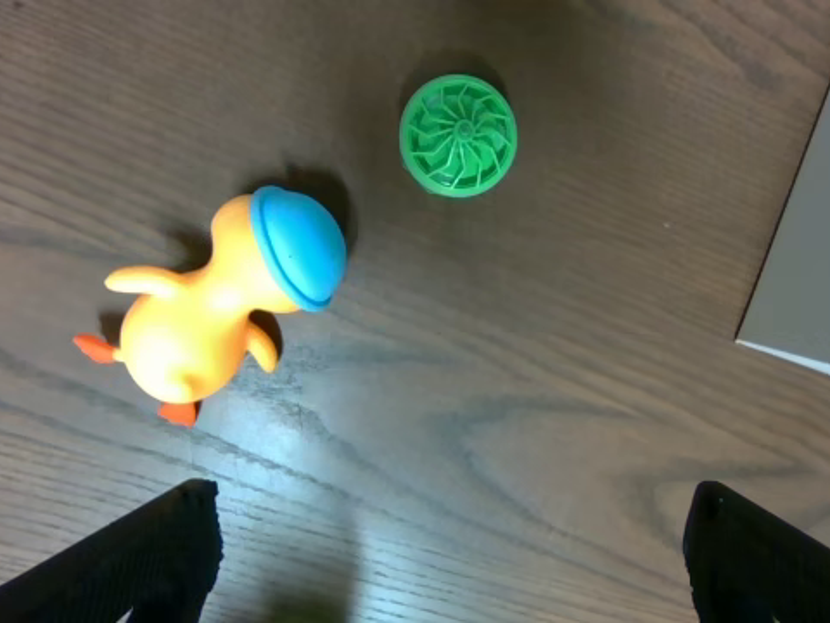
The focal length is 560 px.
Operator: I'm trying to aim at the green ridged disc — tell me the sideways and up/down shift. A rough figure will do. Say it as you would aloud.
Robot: Right by one centimetre / up by four centimetres.
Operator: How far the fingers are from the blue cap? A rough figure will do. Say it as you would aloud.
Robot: Fourteen centimetres.
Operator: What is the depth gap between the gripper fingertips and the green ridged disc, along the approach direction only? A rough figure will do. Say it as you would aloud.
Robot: Eighteen centimetres.
